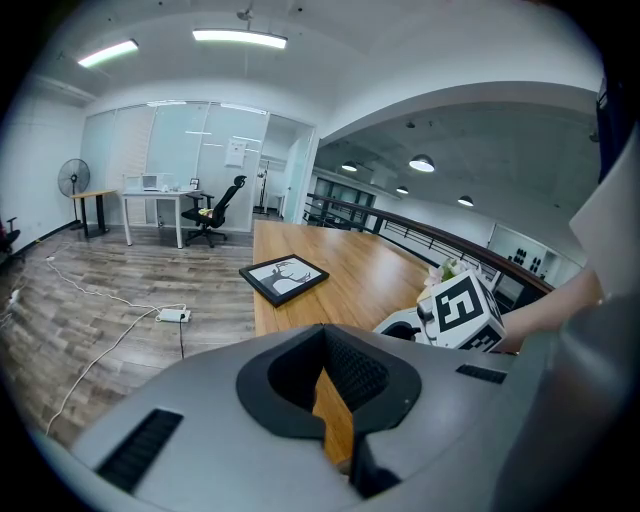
Operator: The spot at pixel (x=195, y=242) is it farther from camera than the spot at pixel (x=259, y=252)? Format: JSON
Robot: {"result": true}
Operator: Distance between the spot at pixel (x=287, y=148) and the spot at pixel (x=259, y=252) please
Answer in feet. Format: JSON
Robot: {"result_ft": 16.1}
Operator: How far away from the viewer does the spot at pixel (x=252, y=188) sit? Answer in feet. Format: JSON
Robot: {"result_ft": 9.0}
Operator: Check whether the spot at pixel (x=280, y=180) lies at a greater depth than the spot at pixel (x=287, y=148). Format: JSON
Robot: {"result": true}
Operator: For this image, determine the depth of the spot at pixel (x=234, y=207). Answer in feet. Format: JSON
Robot: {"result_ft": 8.9}
Operator: is the spot at pixel (x=325, y=265) further away than 0.9 feet from cam
Format: JSON
Robot: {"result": true}
